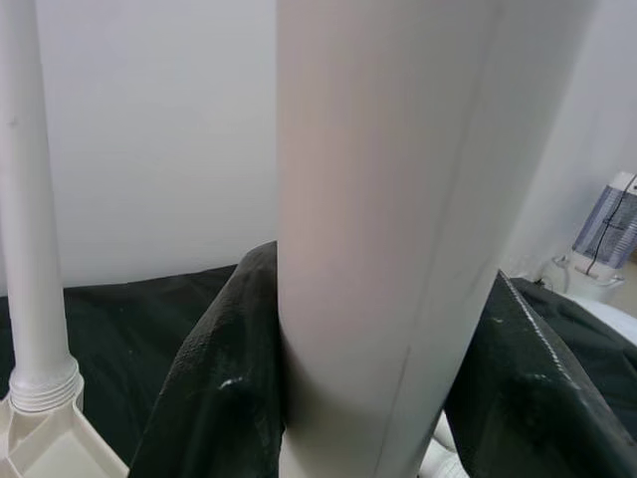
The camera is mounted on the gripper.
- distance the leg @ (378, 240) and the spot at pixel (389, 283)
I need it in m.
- 0.006 m
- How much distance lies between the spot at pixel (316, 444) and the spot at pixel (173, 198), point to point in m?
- 0.519 m
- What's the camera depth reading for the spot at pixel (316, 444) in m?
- 0.069 m
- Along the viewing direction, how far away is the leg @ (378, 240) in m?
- 0.053 m
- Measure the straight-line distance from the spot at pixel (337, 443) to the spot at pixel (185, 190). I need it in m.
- 0.524 m
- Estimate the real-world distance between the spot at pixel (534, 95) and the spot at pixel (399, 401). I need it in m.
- 0.049 m
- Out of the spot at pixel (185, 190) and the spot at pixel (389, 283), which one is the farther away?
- The spot at pixel (185, 190)
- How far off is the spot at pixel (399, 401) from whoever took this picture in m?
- 0.062 m
